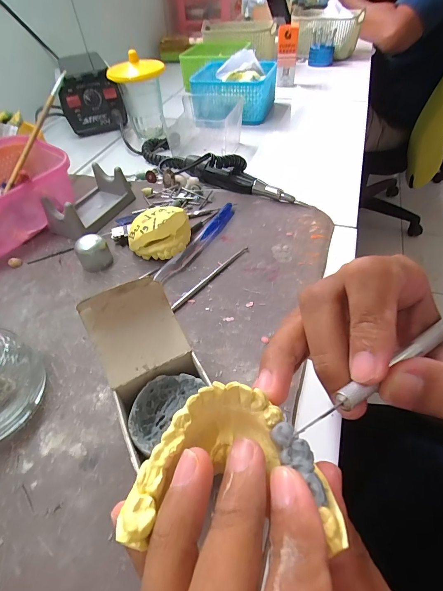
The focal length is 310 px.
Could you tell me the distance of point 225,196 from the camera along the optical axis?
1.281 ft

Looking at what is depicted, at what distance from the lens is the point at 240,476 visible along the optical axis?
95 mm

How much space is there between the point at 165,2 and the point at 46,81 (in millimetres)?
558

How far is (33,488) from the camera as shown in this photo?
0.610 feet

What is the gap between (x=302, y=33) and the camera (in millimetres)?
806

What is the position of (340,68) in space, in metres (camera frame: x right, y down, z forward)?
(0.281, -0.535, 0.739)

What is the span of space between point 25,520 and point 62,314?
151 millimetres

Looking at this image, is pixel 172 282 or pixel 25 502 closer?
pixel 25 502

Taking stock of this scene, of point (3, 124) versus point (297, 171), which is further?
point (297, 171)

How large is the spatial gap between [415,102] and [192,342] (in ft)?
4.04

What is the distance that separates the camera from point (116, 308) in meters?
0.20

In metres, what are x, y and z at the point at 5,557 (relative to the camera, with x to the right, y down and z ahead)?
(-0.114, 0.138, 0.165)

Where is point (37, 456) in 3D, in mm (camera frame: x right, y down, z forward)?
(-117, 102, 198)

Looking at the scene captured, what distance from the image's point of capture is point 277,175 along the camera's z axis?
0.79 meters

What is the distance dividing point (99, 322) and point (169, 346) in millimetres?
45

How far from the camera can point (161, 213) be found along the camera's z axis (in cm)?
30.3

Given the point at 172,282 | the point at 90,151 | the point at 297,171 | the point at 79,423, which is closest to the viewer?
the point at 79,423

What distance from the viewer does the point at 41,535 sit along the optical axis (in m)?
0.17

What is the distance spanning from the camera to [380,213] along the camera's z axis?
1.50 m

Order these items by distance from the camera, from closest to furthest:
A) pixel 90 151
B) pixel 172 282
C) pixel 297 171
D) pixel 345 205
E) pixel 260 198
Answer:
pixel 172 282 → pixel 260 198 → pixel 90 151 → pixel 297 171 → pixel 345 205

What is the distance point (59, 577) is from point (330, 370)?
0.564ft

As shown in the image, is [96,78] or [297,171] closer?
[96,78]

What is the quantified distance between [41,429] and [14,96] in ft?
1.96
